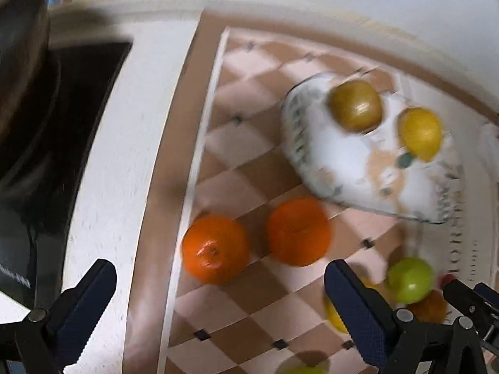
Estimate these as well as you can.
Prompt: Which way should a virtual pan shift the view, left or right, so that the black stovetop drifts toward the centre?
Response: left

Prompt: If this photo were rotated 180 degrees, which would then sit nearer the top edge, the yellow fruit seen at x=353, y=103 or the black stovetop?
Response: the black stovetop

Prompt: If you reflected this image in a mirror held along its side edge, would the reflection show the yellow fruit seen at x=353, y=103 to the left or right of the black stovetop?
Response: left

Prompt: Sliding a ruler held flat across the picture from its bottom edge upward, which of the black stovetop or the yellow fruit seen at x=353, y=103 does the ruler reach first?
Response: the black stovetop

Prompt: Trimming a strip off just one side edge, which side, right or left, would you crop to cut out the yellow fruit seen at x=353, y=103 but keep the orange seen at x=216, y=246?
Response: right

